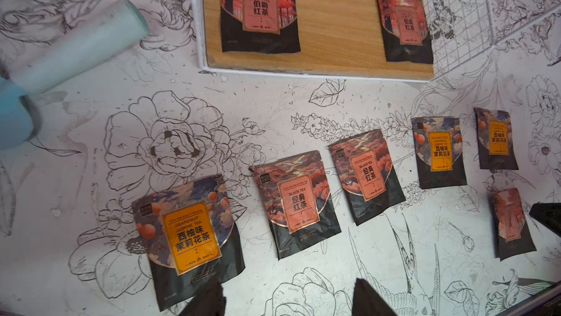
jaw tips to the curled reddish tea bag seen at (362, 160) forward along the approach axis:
16.4 cm
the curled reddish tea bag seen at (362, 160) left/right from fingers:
Right 8.7 cm
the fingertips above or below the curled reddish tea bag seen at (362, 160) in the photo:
Below
